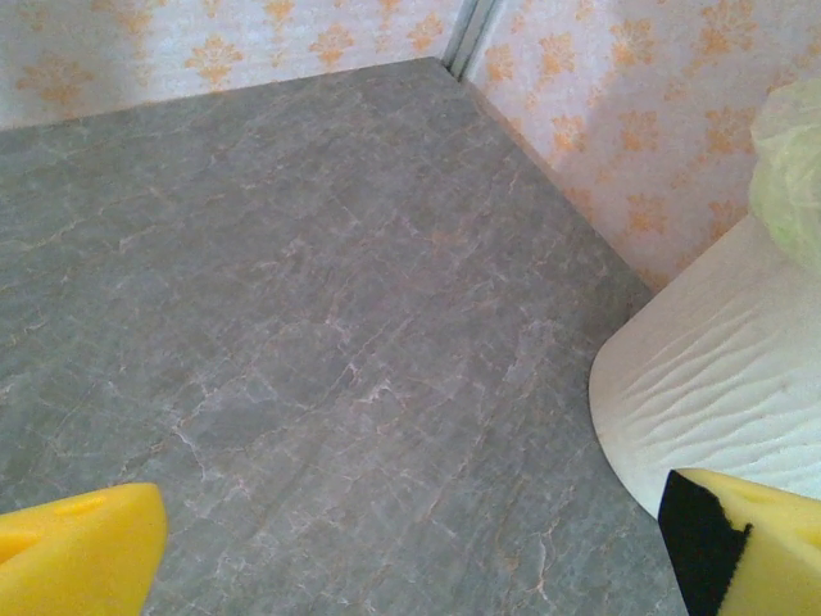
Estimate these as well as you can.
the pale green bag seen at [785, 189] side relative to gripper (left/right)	right
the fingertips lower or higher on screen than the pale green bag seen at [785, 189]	lower
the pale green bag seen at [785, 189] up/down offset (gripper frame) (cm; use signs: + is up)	1
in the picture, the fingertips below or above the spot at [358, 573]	above
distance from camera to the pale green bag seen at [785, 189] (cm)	28
